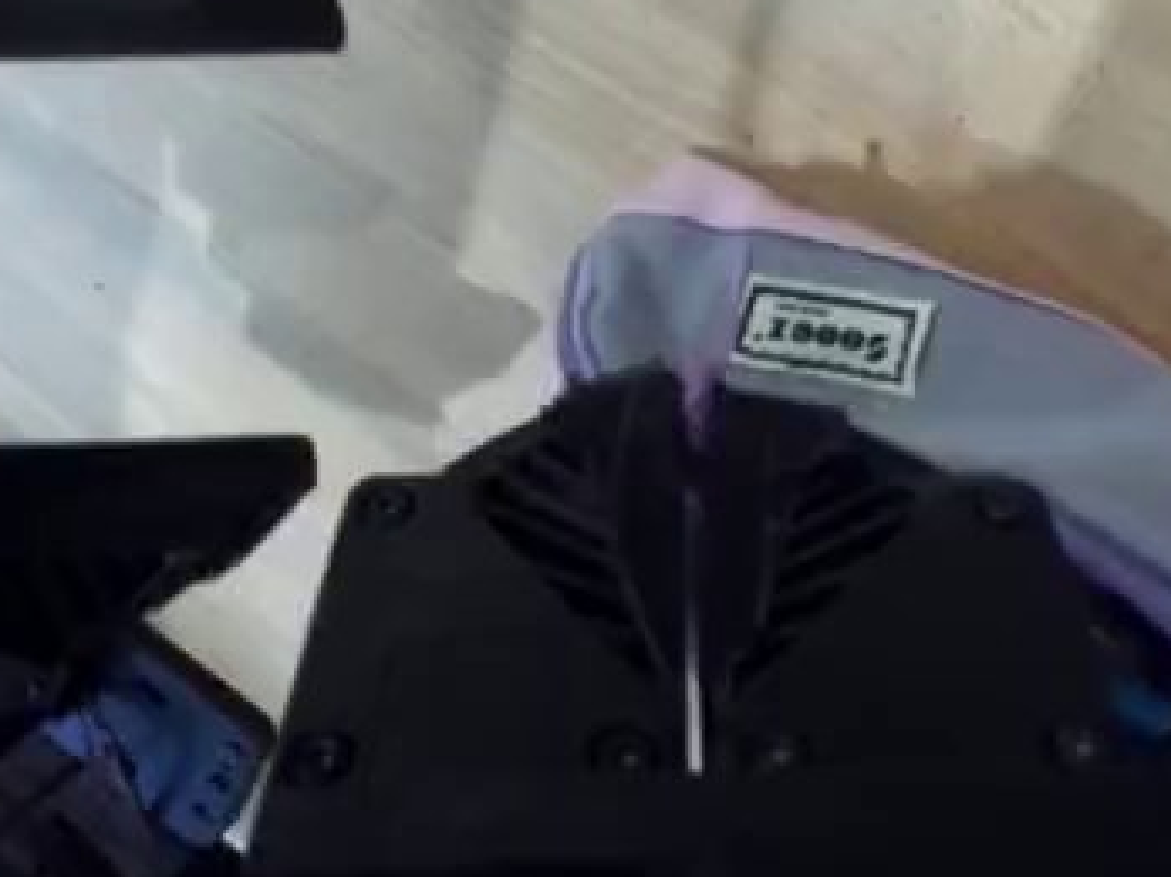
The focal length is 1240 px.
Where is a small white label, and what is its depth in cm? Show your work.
Pixel: (841, 335)
Opposite edges: (739, 316), (922, 349)
Size in the image = √((922 − 739)² + (349 − 316)²) = 186 px
Real size ≈ 3.7 cm
Depth = focal length × real size / size in the image = 1240 × 3.7 / 186 = 24.7 cm
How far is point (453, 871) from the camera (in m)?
0.094
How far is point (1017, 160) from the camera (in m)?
0.271
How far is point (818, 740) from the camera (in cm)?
11.3
